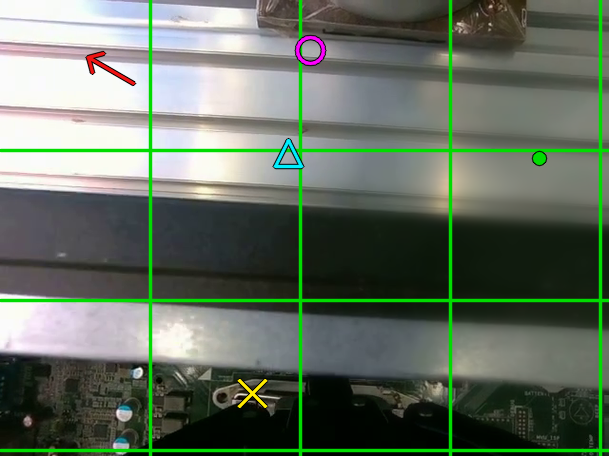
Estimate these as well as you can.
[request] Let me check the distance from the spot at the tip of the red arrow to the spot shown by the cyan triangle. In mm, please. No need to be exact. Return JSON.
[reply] {"result_mm": 135}
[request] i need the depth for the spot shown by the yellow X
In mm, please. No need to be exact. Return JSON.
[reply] {"result_mm": 183}
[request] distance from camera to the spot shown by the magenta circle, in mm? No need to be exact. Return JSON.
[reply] {"result_mm": 227}
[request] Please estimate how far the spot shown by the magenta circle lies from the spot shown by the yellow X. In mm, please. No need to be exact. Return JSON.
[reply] {"result_mm": 196}
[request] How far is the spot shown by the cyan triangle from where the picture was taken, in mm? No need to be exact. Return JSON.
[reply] {"result_mm": 226}
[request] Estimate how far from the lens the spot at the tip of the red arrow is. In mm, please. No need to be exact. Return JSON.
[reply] {"result_mm": 226}
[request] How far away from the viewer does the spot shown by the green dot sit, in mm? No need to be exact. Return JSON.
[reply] {"result_mm": 224}
